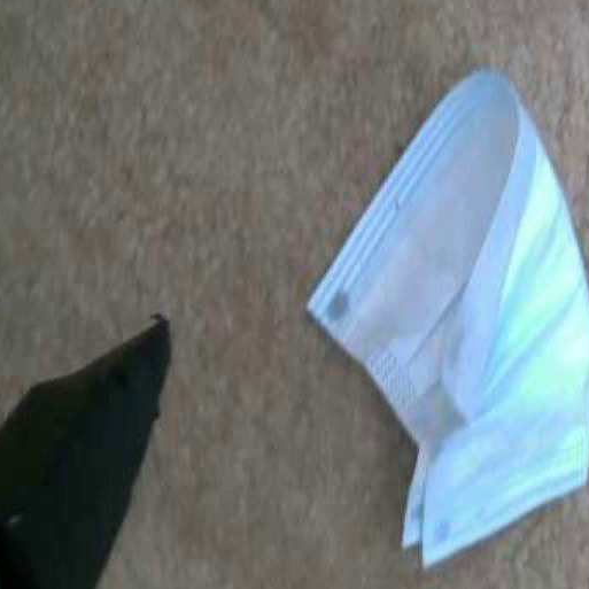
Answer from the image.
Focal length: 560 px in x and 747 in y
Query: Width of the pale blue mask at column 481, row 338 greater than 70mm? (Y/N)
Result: Y
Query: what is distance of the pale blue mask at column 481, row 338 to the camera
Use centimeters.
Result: 19.4cm
